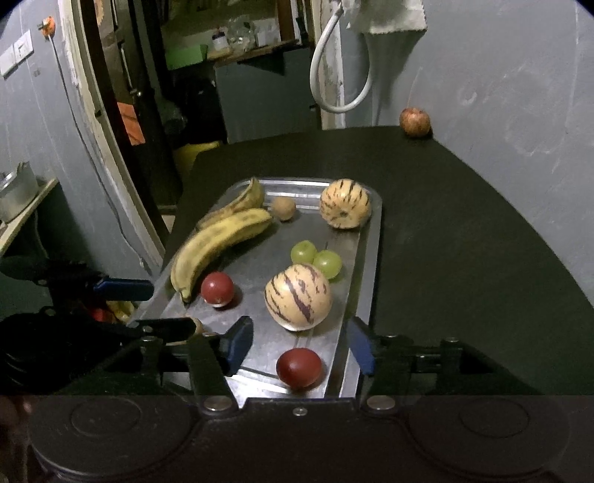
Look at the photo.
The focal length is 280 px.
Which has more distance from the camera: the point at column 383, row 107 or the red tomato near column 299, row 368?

The point at column 383, row 107

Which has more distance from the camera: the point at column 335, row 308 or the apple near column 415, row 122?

The apple near column 415, row 122

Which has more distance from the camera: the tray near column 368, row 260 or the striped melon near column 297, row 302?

The tray

